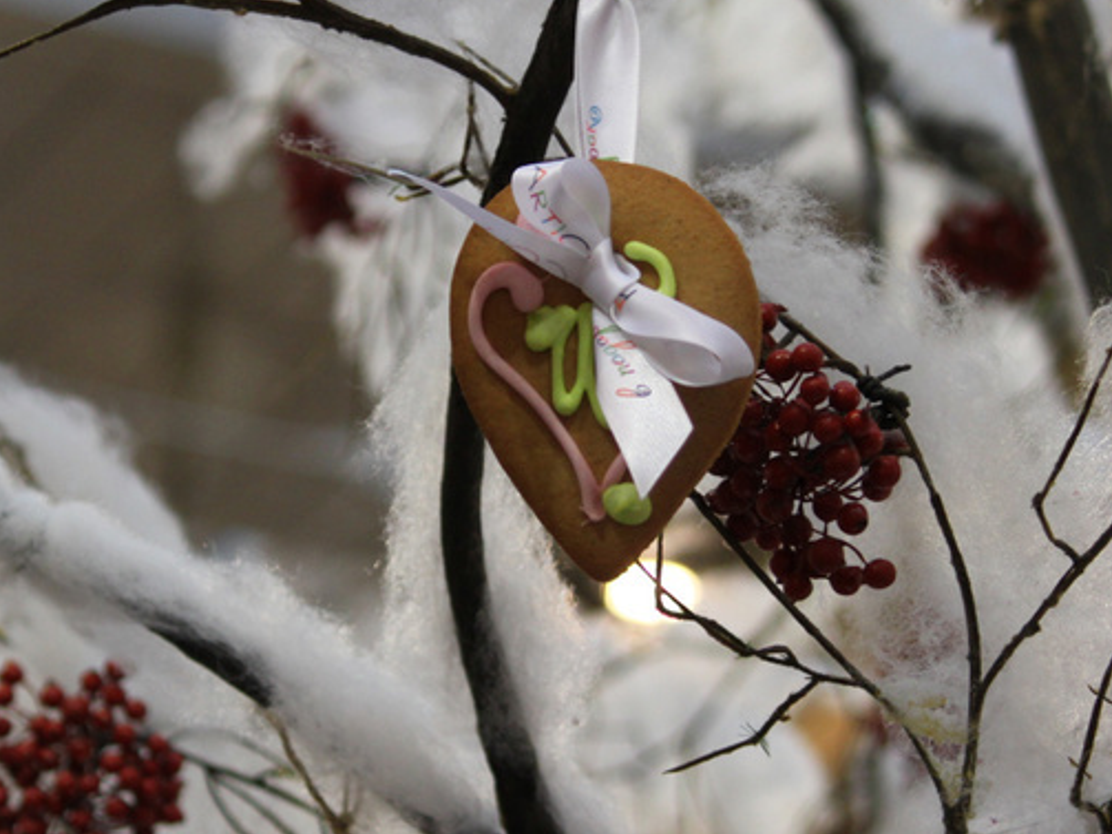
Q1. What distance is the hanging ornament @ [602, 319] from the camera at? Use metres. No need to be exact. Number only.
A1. 0.48

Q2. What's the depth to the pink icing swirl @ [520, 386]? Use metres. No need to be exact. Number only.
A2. 0.48

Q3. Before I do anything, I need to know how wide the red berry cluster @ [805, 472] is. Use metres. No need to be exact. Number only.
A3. 0.05

